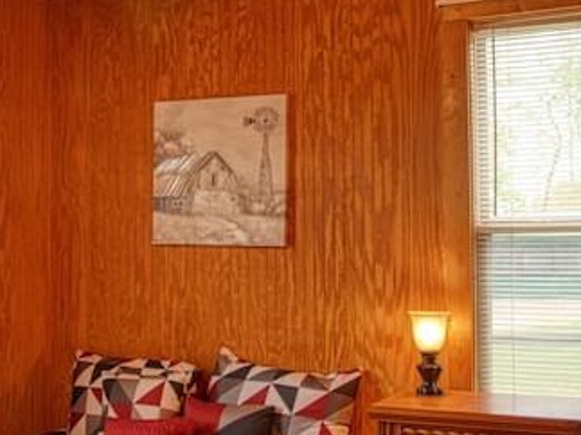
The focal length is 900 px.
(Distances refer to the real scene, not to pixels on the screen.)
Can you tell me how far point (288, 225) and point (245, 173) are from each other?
0.28 metres

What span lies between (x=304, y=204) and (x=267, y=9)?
83 cm

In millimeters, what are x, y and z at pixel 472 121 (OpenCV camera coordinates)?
(678, -361, 3482)

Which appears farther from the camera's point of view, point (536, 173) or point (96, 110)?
point (96, 110)

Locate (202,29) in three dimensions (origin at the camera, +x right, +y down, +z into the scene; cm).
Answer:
(-38, -81, 389)

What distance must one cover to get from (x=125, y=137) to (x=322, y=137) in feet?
3.04

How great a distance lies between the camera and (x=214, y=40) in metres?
3.87

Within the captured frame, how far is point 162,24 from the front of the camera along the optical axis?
3968 millimetres

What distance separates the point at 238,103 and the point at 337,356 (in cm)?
112

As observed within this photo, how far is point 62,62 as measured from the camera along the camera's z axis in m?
4.13

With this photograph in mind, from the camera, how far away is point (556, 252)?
3.38 meters

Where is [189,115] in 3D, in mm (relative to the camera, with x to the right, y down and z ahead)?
(-434, -437, 3870)

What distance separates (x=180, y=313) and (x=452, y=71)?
1.50 metres

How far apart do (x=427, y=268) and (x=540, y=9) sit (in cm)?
103

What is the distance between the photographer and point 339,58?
12.1 feet

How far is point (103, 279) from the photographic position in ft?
13.2

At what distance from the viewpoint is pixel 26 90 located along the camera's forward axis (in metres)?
3.97

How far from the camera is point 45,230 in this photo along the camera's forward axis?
4.06m

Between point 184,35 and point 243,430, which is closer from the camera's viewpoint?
point 243,430

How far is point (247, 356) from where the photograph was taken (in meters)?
3.75

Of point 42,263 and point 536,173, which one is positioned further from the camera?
point 42,263
